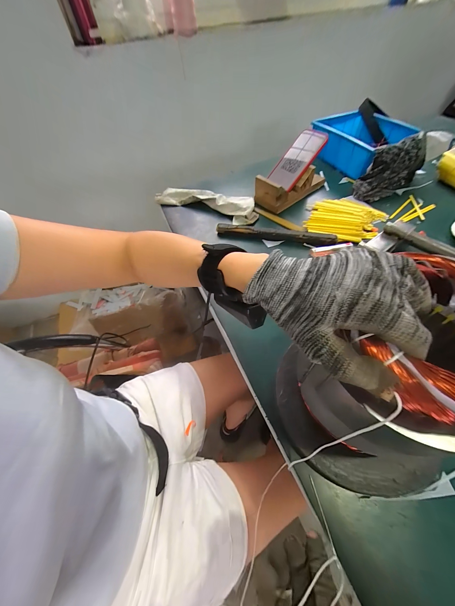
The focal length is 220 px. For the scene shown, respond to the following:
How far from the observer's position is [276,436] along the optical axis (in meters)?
0.286

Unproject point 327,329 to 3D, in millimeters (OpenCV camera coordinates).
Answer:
(69, 19, 153)

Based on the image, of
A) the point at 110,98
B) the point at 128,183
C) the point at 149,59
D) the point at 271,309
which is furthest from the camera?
the point at 128,183

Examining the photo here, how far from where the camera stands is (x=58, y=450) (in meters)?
0.203

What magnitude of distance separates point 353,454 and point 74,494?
0.303 meters

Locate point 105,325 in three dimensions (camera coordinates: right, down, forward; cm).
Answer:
(-44.1, 8.0, 79.7)

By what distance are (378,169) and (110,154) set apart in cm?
98.0

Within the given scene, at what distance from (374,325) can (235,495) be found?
41.7cm

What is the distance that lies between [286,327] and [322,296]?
1.42 inches

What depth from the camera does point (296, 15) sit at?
791 mm

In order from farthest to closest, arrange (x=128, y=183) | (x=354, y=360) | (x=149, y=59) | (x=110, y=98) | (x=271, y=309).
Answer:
(x=128, y=183)
(x=110, y=98)
(x=149, y=59)
(x=271, y=309)
(x=354, y=360)

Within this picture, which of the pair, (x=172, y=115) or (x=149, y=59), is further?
(x=172, y=115)

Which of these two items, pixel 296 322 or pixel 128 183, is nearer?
pixel 296 322

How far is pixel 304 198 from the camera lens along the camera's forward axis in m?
0.593

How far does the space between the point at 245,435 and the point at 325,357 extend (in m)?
0.866

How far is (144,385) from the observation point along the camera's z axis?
1.617 feet

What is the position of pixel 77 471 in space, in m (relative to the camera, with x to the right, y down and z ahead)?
(-0.157, 0.176, 0.231)

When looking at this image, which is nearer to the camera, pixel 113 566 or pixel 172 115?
pixel 113 566

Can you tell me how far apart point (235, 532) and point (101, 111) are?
122.5cm

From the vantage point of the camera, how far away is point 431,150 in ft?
1.811

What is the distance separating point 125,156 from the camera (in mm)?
918

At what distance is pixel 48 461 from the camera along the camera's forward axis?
0.627ft

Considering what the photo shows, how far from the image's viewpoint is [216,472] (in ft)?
1.379
